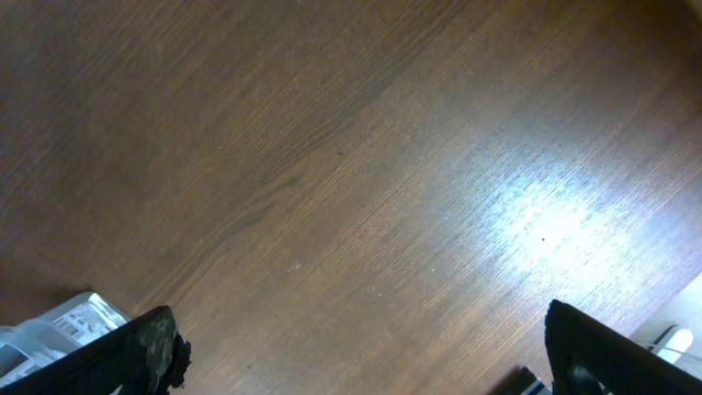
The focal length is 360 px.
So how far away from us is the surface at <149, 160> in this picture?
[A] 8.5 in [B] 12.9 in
[B]
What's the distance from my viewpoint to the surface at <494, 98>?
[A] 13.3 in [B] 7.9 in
[A]
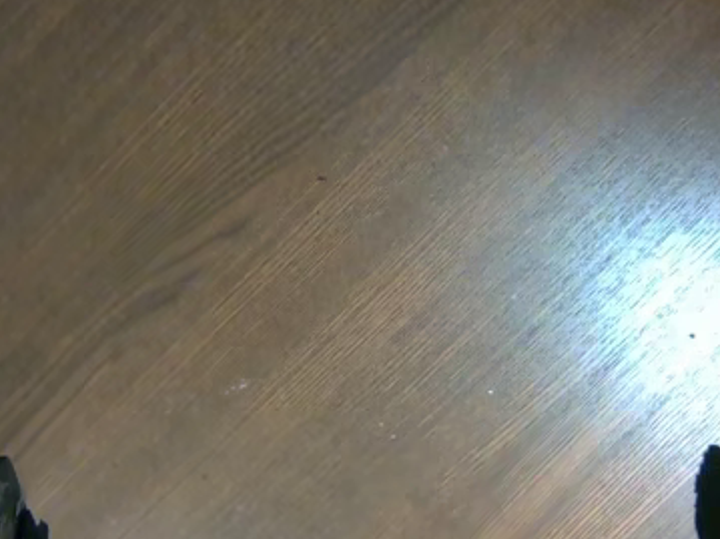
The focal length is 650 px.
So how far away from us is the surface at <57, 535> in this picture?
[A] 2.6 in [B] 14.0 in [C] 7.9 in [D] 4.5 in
[B]
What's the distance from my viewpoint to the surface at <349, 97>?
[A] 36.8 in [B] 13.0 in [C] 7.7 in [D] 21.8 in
[B]
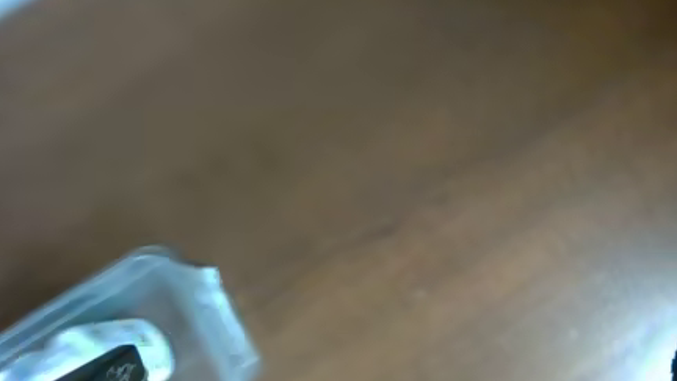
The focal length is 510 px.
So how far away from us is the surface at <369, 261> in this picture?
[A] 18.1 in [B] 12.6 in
[A]
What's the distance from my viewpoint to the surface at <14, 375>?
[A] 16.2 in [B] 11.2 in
[A]
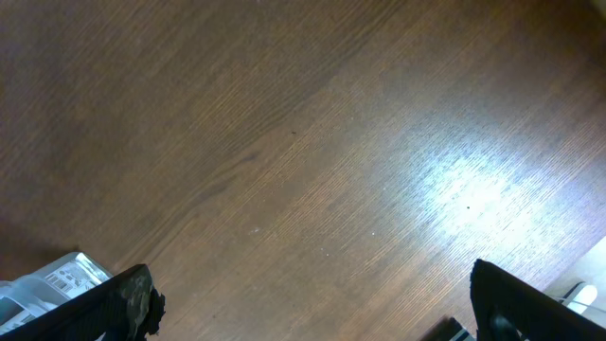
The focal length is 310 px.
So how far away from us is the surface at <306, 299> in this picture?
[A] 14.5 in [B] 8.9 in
[A]
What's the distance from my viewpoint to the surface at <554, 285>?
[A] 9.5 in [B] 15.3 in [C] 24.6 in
[B]
